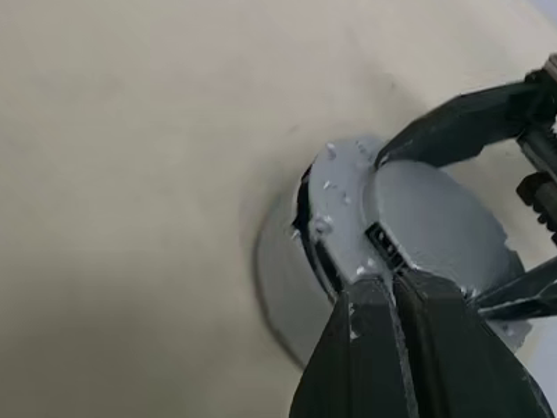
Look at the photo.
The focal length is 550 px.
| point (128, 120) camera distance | 0.182 m |
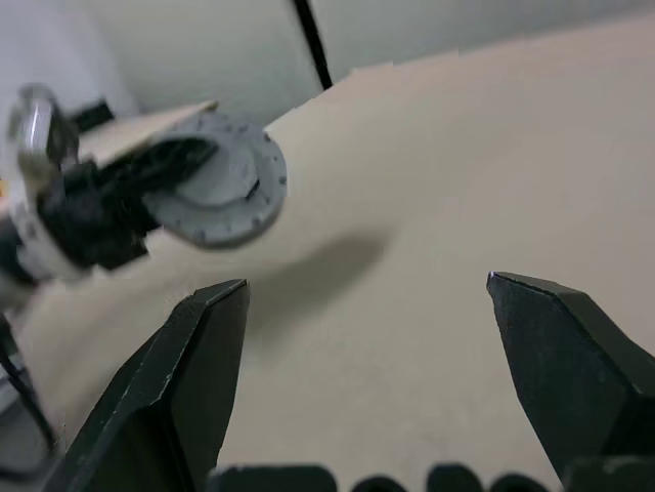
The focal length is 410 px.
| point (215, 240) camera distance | 0.233 m |
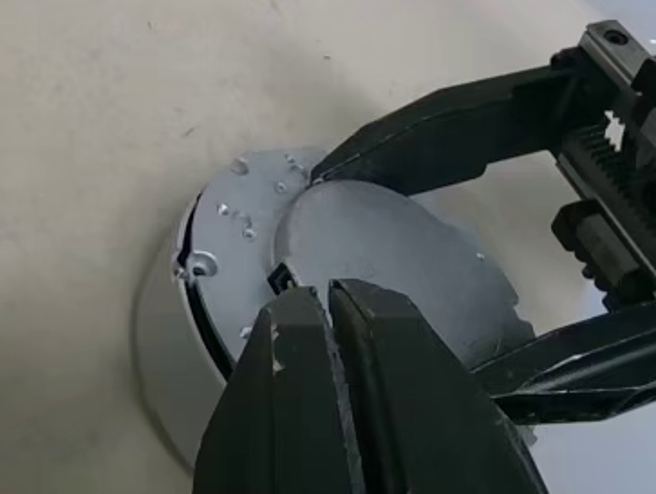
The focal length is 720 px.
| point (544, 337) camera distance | 0.137 m |
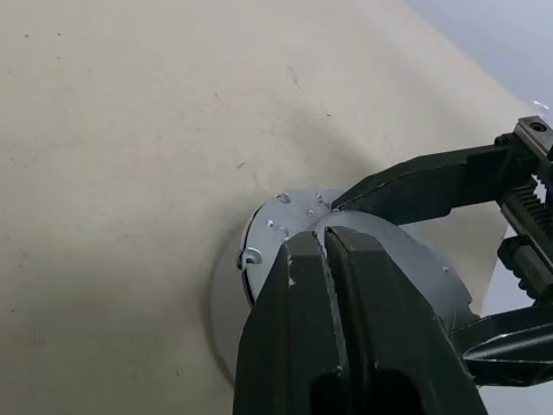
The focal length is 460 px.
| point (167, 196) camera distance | 0.171 m |
